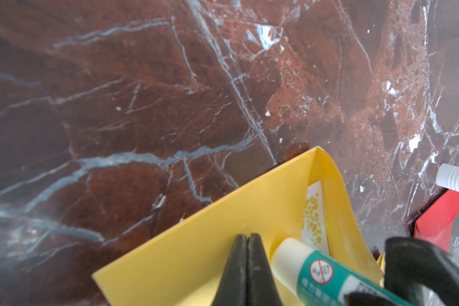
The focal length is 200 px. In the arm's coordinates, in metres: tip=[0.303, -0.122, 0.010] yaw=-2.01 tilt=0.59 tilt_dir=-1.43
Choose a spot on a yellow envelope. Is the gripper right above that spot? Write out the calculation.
Yellow envelope: pixel (210, 232)
Spot straight below the gripper: (242, 238)
Error right in the image ≈ -0.017 m
Error up in the image ≈ 0.010 m
Image right, in the arm's axes = (cos(yaw), sin(yaw)) = (cos(-2.01), sin(-2.01)) = (-0.425, -0.905)
Image up, in the arm's axes = (-sin(yaw), cos(yaw)) = (0.905, -0.425)
Move = error right * image right + error up * image up = -0.017 * (-0.425, -0.905) + 0.010 * (0.905, -0.425) = (0.016, 0.011) m
Goal = tip + move = (0.303, -0.122) + (0.016, 0.011) = (0.319, -0.111) m
Length of the move = sqrt(0.016^2 + 0.011^2) = 0.019 m
Lined up (within 0.02 m)? 0.019 < 0.02, so yes
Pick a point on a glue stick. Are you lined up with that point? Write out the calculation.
Glue stick: pixel (317, 272)
Spot straight below the gripper: (242, 238)
Error right in the image ≈ 0.020 m
Error up in the image ≈ -0.004 m
Image right, in the arm's axes = (cos(yaw), sin(yaw)) = (cos(-2.01), sin(-2.01)) = (-0.425, -0.905)
Image up, in the arm's axes = (-sin(yaw), cos(yaw)) = (0.905, -0.425)
Move = error right * image right + error up * image up = 0.020 * (-0.425, -0.905) + (-0.004) * (0.905, -0.425) = (-0.012, -0.016) m
Goal = tip + move = (0.303, -0.122) + (-0.012, -0.016) = (0.291, -0.138) m
Length of the move = sqrt((-0.012)^2 + (-0.016)^2) = 0.02000 m
Lined up (within 0.02 m)? 0.02000 >= 0.02, so no
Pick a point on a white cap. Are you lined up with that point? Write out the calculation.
White cap: pixel (454, 178)
Spot straight below the gripper: (242, 238)
Error right in the image ≈ 0.237 m
Error up in the image ≈ -0.011 m, ignoring height (the point only appears above the landing spot because of the viewpoint)
Image right, in the arm's axes = (cos(yaw), sin(yaw)) = (cos(-2.01), sin(-2.01)) = (-0.425, -0.905)
Image up, in the arm's axes = (-sin(yaw), cos(yaw)) = (0.905, -0.425)
Move = error right * image right + error up * image up = 0.237 * (-0.425, -0.905) + (-0.011) * (0.905, -0.425) = (-0.111, -0.210) m
Goal = tip + move = (0.303, -0.122) + (-0.111, -0.210) = (0.192, -0.332) m
Length of the move = sqrt((-0.111)^2 + (-0.210)^2) = 0.238 m
Lined up (within 0.02 m)? 0.238 >= 0.02, so no
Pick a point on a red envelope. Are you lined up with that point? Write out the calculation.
Red envelope: pixel (434, 219)
Spot straight below the gripper: (242, 238)
Error right in the image ≈ 0.230 m
Error up in the image ≈ -0.057 m, ignoring height (the point only appears above the landing spot because of the viewpoint)
Image right, in the arm's axes = (cos(yaw), sin(yaw)) = (cos(-2.01), sin(-2.01)) = (-0.425, -0.905)
Image up, in the arm's axes = (-sin(yaw), cos(yaw)) = (0.905, -0.425)
Move = error right * image right + error up * image up = 0.230 * (-0.425, -0.905) + (-0.057) * (0.905, -0.425) = (-0.149, -0.184) m
Goal = tip + move = (0.303, -0.122) + (-0.149, -0.184) = (0.154, -0.306) m
Length of the move = sqrt((-0.149)^2 + (-0.184)^2) = 0.237 m
Lined up (within 0.02 m)? 0.237 >= 0.02, so no
